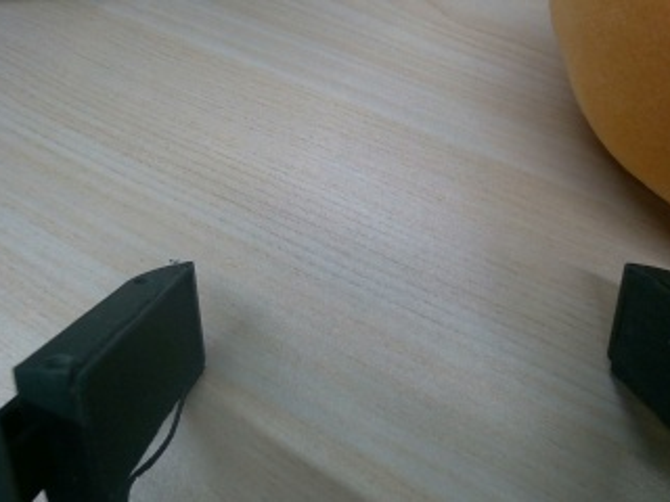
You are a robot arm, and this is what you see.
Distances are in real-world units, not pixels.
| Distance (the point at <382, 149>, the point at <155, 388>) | 3.4 inches |
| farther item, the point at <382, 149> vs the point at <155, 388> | the point at <382, 149> |
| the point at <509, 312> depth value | 4.1 inches |
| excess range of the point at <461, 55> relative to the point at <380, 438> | 1.9 inches |
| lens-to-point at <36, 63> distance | 6.1 inches |
